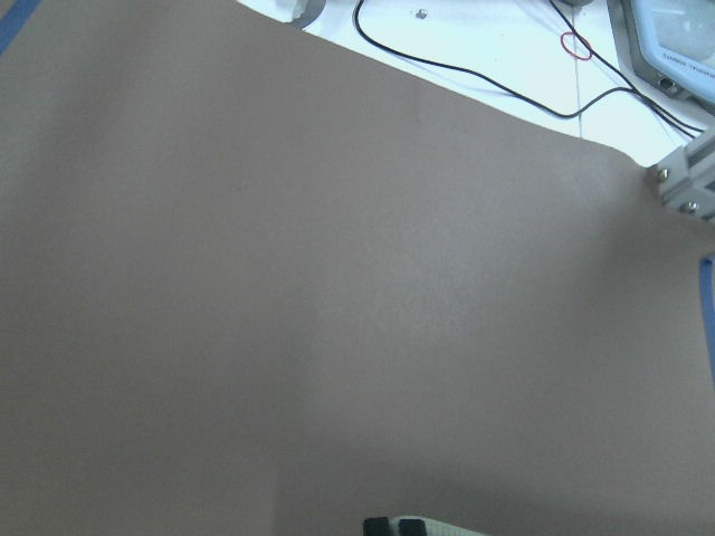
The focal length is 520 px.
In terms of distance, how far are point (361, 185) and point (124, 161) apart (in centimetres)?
11.0

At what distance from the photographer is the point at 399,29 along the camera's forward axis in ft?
1.63

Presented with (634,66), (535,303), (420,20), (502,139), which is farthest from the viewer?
(634,66)

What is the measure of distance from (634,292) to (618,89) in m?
0.38

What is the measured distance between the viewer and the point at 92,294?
7.82 inches

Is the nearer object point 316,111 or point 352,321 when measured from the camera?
point 352,321

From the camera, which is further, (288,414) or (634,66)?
(634,66)

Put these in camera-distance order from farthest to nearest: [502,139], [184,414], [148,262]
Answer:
[502,139], [148,262], [184,414]

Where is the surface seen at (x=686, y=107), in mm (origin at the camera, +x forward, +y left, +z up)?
(596, -378, 188)

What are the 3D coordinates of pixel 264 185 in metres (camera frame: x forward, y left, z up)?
(0.244, 0.044, 0.040)

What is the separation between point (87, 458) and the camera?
17.5 cm

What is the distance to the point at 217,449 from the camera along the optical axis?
19.0 centimetres

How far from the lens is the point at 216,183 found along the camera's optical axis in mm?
237

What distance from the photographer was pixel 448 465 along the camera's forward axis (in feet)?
0.70

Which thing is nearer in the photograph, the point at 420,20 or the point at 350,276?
the point at 350,276

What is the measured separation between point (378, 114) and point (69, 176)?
0.16m

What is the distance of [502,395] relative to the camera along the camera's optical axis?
23.7 centimetres

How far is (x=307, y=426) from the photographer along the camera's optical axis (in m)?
0.20

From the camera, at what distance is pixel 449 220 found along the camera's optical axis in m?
0.27

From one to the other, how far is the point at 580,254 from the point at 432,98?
124 mm

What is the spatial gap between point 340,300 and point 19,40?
0.619ft

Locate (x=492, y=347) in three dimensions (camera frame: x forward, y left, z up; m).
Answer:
(0.247, -0.064, -0.037)

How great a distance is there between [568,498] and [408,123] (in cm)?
20.5
